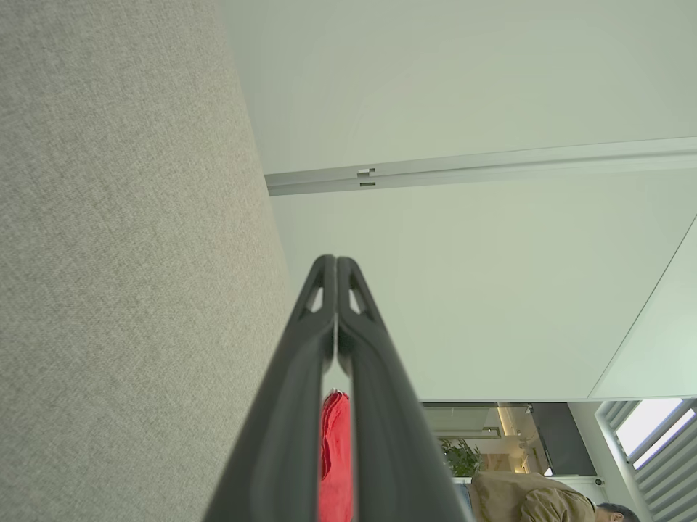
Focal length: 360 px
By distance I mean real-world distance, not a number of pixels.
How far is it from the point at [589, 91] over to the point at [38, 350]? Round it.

0.80 meters

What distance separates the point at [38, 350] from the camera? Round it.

0.12 meters

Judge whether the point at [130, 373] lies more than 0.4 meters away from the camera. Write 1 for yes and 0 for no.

0

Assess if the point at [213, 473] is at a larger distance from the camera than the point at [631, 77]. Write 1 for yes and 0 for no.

0

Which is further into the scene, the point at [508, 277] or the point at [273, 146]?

the point at [508, 277]

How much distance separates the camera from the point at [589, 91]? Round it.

0.62 meters

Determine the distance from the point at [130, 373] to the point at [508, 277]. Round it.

0.88 meters

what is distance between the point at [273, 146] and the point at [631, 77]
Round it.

0.64 meters

